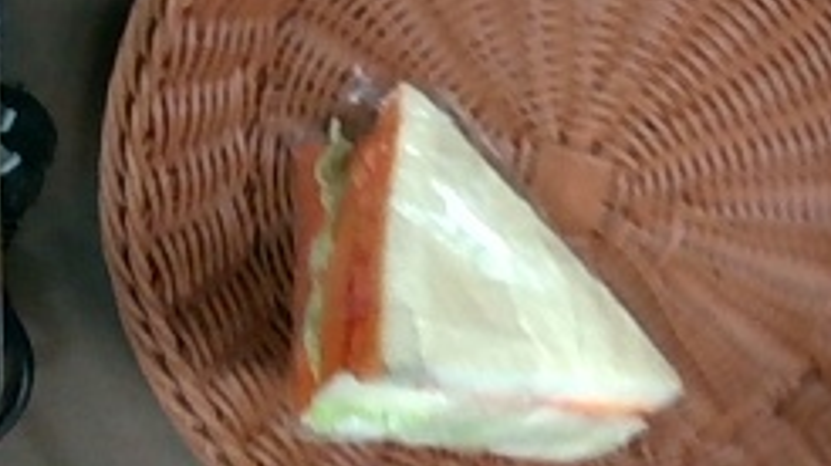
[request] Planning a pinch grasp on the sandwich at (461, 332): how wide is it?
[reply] 125 millimetres
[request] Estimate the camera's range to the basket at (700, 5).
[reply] 424 millimetres
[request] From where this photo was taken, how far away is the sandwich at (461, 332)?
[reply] 364 millimetres
